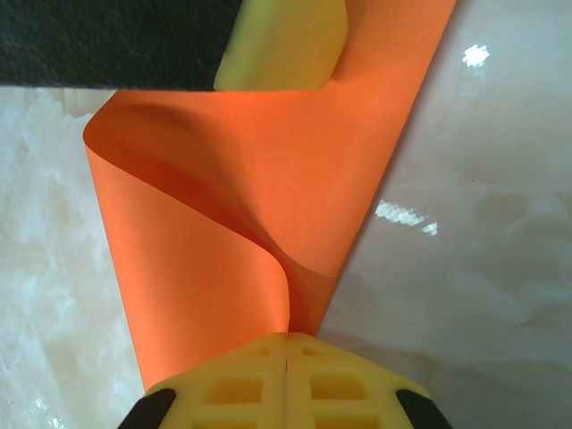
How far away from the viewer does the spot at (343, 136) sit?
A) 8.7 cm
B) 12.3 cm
A)
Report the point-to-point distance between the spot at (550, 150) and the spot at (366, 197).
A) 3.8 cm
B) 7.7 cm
A)
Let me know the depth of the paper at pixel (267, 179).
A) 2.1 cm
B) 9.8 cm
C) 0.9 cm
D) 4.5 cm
B)
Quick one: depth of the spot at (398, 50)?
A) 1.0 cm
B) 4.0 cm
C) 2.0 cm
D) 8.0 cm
D)
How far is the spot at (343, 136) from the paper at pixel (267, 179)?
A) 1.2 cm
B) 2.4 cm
B)
